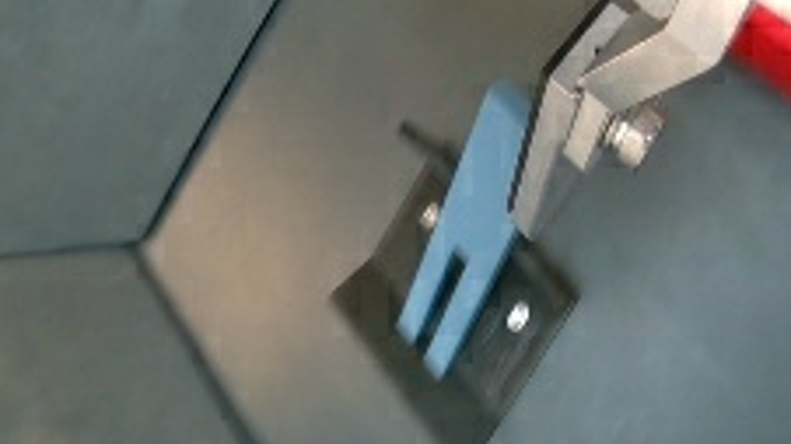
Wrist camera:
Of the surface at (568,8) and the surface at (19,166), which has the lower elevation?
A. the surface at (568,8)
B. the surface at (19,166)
A

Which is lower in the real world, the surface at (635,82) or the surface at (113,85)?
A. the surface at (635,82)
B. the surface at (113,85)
B

